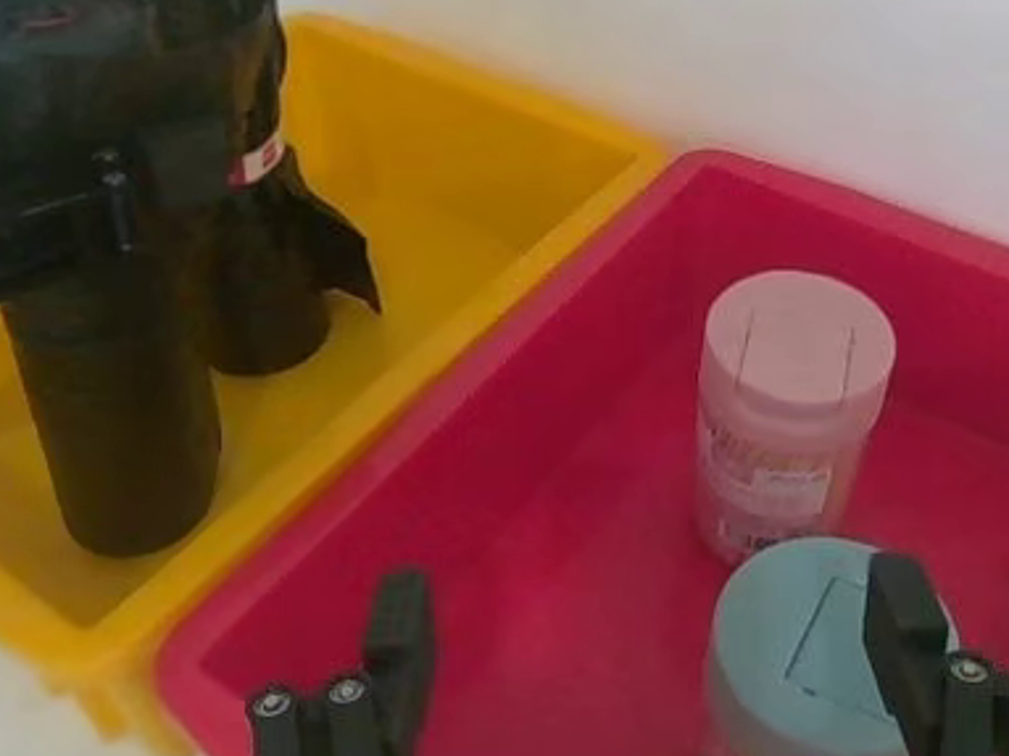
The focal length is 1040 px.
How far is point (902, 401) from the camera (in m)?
0.349
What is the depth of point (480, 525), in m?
0.304
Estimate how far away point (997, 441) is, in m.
0.338
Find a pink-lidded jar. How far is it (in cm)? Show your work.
Position in the image: (796, 406)
Opposite edges: (696, 412), (874, 425)
Size in the image = sqrt((874 - 696)^2 + (425 - 412)^2) = 178 px
Actual size: about 4.6 cm
Distance = focal length * actual size / size in the image = 1040 * 4.6 / 178 = 26.9 cm
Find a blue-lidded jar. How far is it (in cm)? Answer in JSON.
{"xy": [815, 680], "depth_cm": 19.9}
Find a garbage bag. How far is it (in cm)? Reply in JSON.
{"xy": [109, 391], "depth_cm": 26.1}
